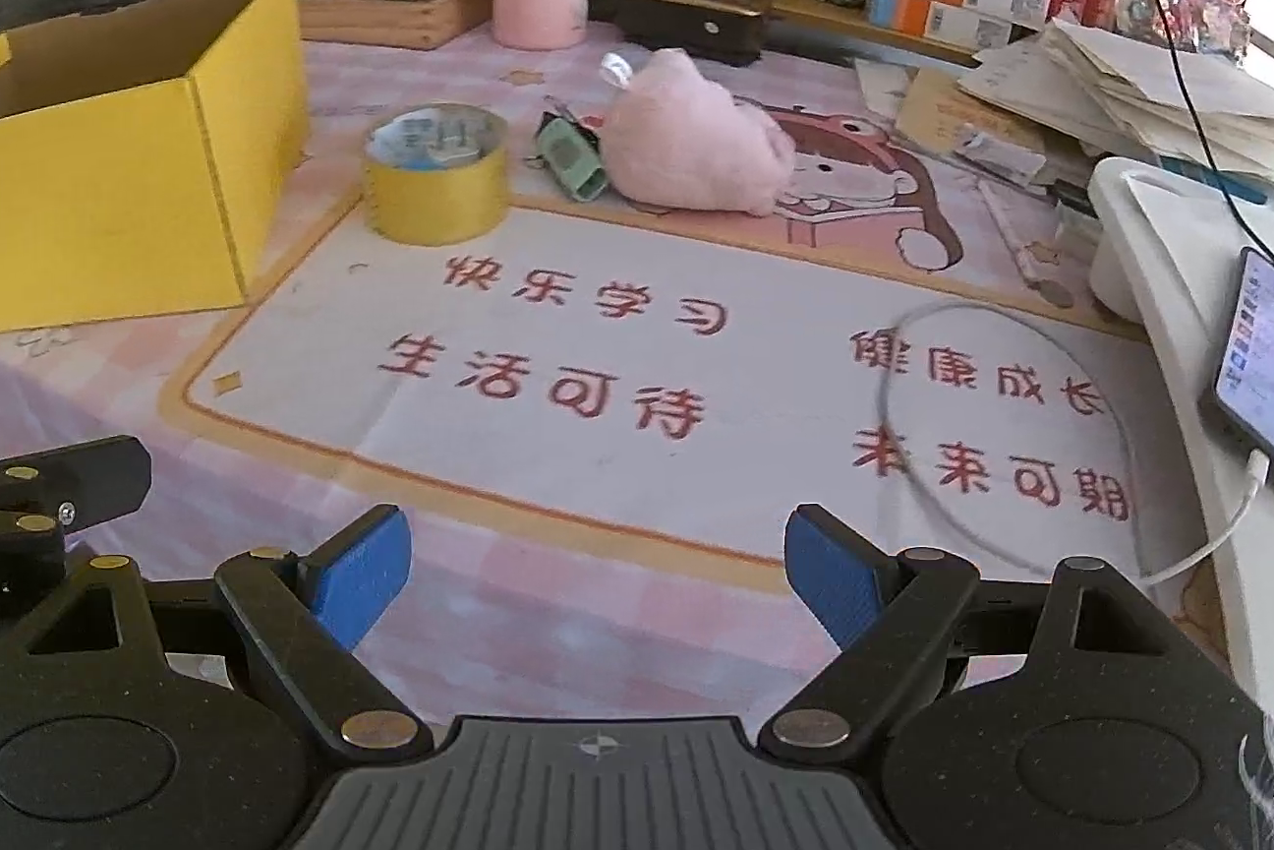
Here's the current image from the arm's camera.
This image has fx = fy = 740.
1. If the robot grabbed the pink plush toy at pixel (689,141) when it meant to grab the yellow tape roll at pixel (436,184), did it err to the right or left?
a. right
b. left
a
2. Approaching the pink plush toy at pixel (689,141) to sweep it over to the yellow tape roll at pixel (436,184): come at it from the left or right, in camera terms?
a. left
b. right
b
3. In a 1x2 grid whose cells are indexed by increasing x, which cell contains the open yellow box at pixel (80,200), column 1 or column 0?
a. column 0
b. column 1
a
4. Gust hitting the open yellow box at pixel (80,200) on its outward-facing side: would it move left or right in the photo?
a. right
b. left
a
